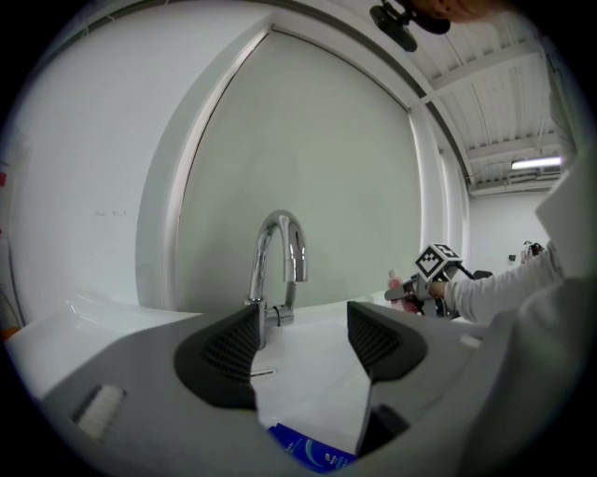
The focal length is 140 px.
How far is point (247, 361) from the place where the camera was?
65 mm

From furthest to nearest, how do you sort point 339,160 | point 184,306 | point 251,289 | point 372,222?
point 372,222 → point 339,160 → point 184,306 → point 251,289

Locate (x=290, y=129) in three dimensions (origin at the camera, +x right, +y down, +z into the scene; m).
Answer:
(-0.043, -0.427, 0.475)

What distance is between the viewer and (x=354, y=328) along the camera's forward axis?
7.9 centimetres

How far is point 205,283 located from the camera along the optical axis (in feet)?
1.19

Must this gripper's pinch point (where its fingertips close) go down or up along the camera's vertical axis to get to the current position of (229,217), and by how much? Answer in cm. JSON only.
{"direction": "up", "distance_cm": 11.1}

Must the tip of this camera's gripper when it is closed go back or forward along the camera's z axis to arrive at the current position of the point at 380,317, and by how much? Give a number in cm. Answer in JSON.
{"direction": "back", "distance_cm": 5.0}

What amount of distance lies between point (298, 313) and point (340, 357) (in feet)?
0.47

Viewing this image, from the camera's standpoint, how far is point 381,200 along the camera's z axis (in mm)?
686

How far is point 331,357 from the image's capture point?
0.802 ft

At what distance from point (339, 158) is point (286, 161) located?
0.25m

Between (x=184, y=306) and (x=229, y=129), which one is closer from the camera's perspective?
(x=184, y=306)

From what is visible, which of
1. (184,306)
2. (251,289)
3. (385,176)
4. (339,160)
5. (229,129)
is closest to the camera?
(251,289)

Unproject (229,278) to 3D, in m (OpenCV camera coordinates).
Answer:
(-0.220, 0.126, 0.391)

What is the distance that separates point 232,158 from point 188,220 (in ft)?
0.77

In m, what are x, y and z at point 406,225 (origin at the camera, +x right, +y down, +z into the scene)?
(0.696, -0.072, 0.807)

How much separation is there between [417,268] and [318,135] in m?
0.60

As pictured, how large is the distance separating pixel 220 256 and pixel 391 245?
0.83 m

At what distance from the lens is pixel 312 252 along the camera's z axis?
1.673 ft

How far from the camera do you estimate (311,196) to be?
51.0 cm

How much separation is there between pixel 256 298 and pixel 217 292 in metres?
0.24

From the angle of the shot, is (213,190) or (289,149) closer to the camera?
(213,190)

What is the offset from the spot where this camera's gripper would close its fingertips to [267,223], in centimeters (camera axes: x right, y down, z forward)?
(-5.7, -7.3, 8.8)

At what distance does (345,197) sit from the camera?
1.903 feet

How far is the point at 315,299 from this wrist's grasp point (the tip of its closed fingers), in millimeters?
448

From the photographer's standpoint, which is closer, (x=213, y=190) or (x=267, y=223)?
(x=267, y=223)

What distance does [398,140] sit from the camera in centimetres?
83.1
